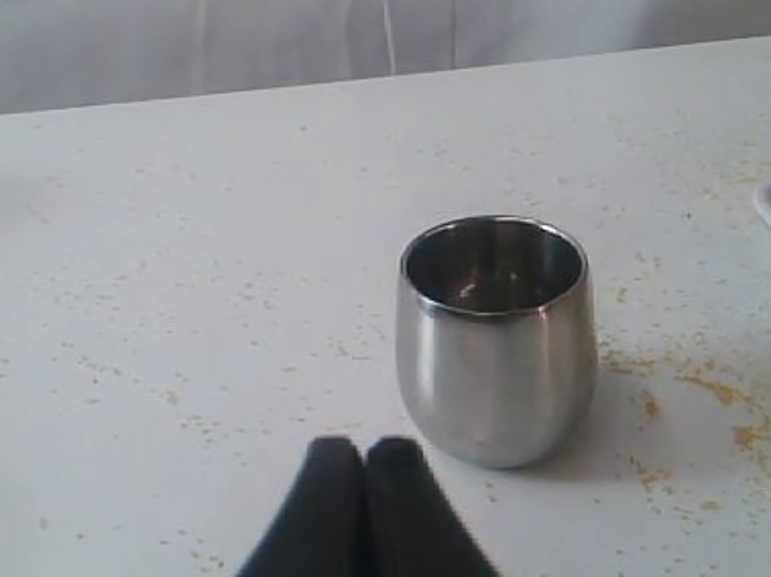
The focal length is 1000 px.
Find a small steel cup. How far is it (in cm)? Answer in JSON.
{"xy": [495, 332], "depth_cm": 33.2}
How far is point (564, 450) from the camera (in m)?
0.376
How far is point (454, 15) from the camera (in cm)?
77.8
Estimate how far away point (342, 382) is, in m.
0.420
